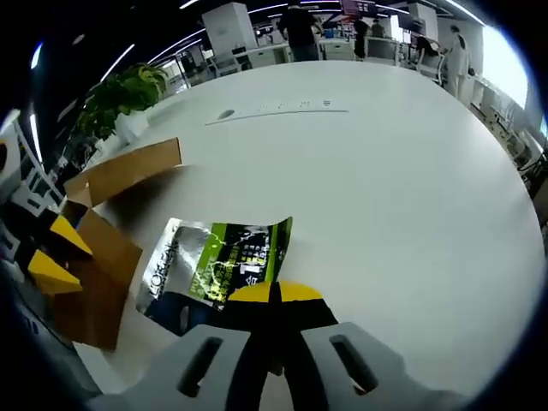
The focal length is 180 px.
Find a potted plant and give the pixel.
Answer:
(120, 94)

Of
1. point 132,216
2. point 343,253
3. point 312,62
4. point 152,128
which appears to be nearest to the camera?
point 343,253

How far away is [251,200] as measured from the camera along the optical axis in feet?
0.599

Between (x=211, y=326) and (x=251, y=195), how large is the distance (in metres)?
0.143

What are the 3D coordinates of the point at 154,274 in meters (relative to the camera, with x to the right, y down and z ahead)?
(-0.127, 0.076, 0.149)

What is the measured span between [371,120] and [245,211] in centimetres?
23.5

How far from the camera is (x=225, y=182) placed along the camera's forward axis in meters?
0.209

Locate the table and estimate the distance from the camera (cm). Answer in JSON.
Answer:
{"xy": [385, 171], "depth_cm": 16.8}

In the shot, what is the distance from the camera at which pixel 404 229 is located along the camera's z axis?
0.126 metres

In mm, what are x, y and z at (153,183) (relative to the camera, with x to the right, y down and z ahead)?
(-205, -32, 256)

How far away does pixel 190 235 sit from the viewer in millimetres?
171

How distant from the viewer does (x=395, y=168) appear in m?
0.167

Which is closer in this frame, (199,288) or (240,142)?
(199,288)

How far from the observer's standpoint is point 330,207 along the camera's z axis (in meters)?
0.157

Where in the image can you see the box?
(98, 273)

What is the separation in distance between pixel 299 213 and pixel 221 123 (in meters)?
0.268

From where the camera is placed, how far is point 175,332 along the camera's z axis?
108 millimetres

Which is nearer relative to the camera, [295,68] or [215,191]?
[215,191]

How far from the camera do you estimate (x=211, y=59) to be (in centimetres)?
230.9

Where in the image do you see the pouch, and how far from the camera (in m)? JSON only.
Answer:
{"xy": [214, 261], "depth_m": 0.147}

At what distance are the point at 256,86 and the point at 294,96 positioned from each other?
0.187 metres
